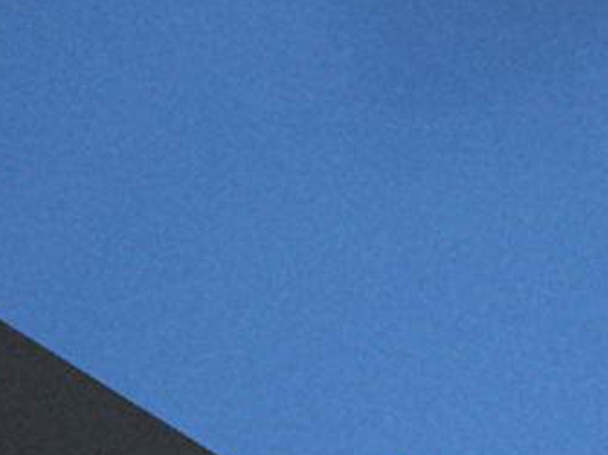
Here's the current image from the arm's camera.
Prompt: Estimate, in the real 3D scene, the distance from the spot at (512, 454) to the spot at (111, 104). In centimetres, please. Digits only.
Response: 17.8

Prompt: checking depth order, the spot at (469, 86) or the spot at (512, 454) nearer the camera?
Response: spot at (469, 86)

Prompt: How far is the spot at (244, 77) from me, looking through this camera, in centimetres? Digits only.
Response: 20.8

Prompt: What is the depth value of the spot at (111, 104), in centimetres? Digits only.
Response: 21.6

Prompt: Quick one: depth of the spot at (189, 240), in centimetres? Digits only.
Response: 22.8

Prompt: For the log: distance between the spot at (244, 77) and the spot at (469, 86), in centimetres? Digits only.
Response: 6.6

